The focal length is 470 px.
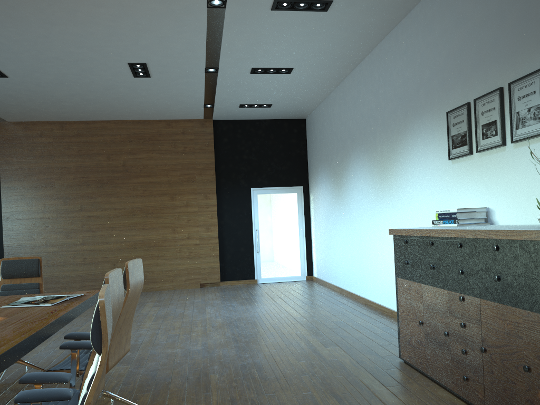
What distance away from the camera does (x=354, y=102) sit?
24.5 ft

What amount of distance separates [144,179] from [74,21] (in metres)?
5.04

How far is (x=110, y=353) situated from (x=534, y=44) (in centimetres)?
377

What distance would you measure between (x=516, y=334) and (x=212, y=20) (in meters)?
4.54

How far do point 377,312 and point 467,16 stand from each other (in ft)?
12.9

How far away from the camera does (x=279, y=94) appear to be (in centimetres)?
860

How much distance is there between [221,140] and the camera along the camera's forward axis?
10.5 meters

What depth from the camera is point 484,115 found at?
409 cm

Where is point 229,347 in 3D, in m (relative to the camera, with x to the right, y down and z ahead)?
(-0.44, 1.35, 5.14)

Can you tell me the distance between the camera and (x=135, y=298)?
11.2ft

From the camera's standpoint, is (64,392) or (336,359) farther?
(336,359)

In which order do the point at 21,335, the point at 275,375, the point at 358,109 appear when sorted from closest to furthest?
the point at 21,335 < the point at 275,375 < the point at 358,109

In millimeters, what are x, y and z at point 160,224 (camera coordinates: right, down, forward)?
(-2388, 18, 10145)

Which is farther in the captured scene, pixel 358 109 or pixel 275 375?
pixel 358 109

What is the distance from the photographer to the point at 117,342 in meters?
3.27

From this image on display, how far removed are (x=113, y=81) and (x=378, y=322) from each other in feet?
17.8

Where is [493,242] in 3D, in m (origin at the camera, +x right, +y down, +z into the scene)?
(1.38, 0.12, 2.89)

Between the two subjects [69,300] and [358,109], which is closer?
[69,300]

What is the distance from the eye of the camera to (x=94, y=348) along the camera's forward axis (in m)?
1.57

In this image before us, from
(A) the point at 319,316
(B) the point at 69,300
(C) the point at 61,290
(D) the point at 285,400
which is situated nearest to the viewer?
(D) the point at 285,400

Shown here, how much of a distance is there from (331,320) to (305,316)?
0.49 m

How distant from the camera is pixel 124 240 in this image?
10.0 metres

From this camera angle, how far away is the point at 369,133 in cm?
685
